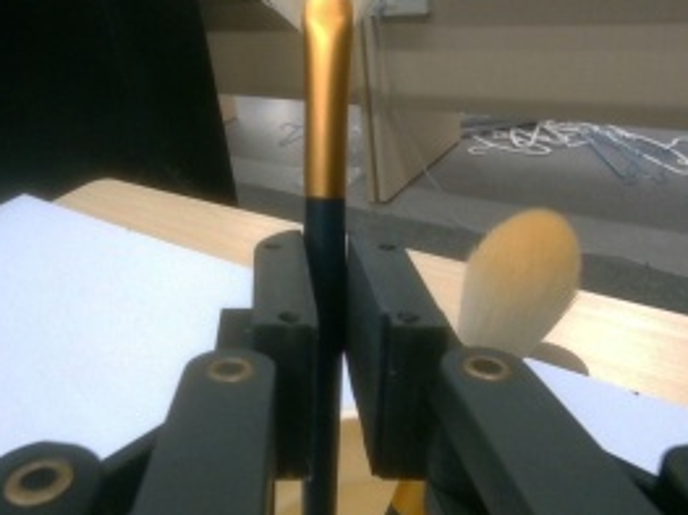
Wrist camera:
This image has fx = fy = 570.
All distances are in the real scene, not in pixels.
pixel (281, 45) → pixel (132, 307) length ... 151 cm
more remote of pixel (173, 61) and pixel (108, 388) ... Pixel (173, 61)
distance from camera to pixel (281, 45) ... 173 cm
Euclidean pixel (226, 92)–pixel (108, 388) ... 179 cm
